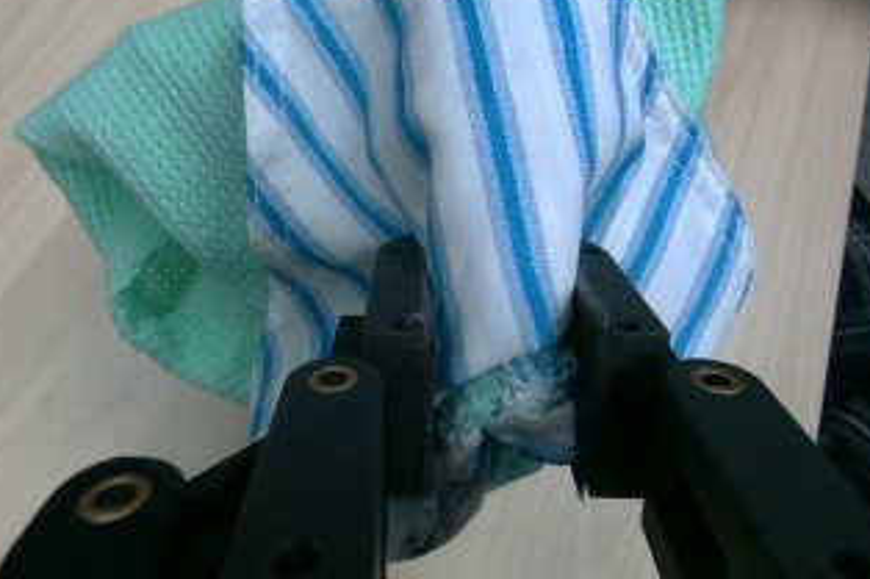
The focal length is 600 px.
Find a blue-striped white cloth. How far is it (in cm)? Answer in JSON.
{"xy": [469, 123], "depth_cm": 8.6}
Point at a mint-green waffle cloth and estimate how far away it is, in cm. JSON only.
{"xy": [134, 134], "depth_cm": 11.0}
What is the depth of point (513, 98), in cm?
8.6
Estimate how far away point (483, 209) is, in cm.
8.5
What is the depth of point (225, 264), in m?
0.121
